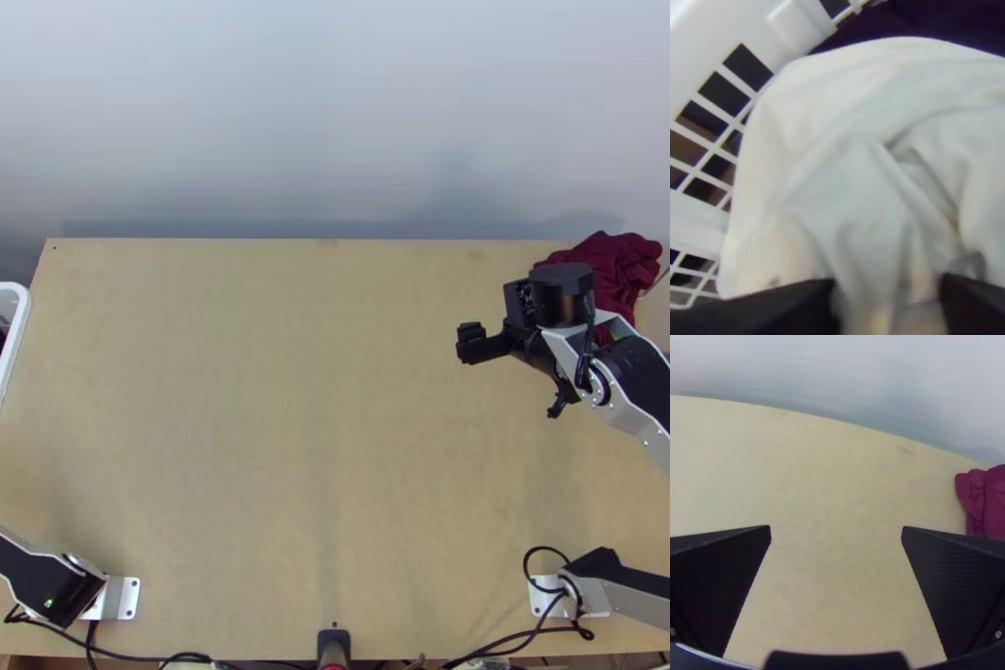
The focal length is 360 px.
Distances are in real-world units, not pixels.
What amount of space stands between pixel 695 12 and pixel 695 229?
0.150 meters

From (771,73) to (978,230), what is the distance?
0.519ft

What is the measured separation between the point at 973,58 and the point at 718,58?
0.134 meters

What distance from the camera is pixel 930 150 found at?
0.407 feet

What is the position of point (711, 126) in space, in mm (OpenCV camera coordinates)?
(-79, -26, 211)

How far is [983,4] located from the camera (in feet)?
0.637

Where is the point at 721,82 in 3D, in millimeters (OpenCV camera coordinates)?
(-70, -50, 200)

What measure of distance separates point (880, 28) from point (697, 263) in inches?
8.70

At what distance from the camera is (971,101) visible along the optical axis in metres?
0.131

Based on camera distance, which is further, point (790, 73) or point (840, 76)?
point (790, 73)

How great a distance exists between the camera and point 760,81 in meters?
0.213

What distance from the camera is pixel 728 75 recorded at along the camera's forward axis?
19.6 cm

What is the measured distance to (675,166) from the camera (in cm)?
20.8

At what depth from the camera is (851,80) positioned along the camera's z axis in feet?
0.514

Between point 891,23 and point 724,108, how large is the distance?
0.114 m

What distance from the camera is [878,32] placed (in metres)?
0.202

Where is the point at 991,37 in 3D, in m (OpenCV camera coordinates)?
(0.087, -0.078, 0.184)

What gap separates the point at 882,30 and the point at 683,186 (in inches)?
6.28

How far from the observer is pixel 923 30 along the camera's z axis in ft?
0.655
